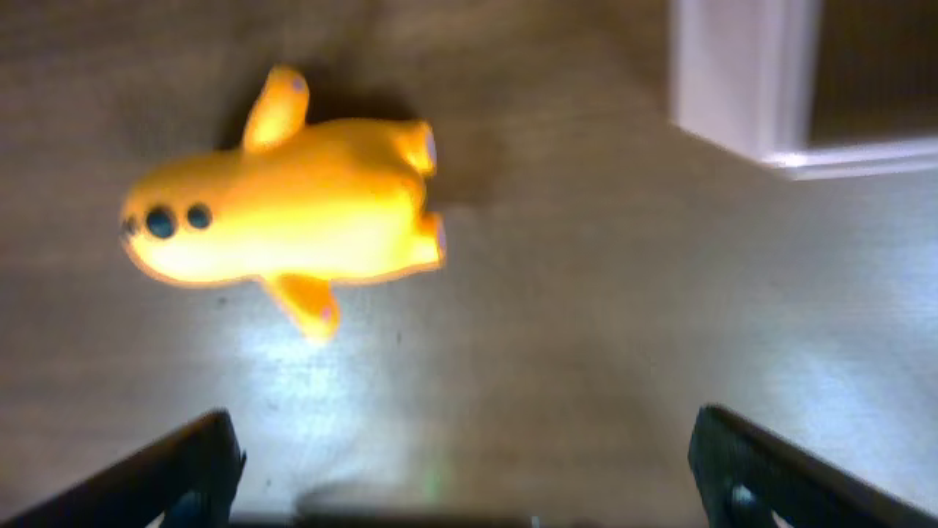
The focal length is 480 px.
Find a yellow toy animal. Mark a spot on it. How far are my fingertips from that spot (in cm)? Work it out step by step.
Where the fingertips would meet: pixel (466, 433), depth ≈ 9.5 cm
Yellow toy animal: pixel (290, 211), depth ≈ 17.9 cm
Forward = object depth - fingertip depth = 17.9 - 9.5 = 8.4 cm
Right of the fingertips ≈ -6.7 cm
Down from the fingertips ≈ -5.4 cm
Straight-line distance = sqrt(forward^2 + right^2 + down^2) = sqrt(8.4^2 + (-6.7)^2 + (-5.4)^2) = 12.0 cm
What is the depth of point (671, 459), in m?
0.26
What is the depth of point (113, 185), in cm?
26.1
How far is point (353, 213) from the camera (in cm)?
17.5
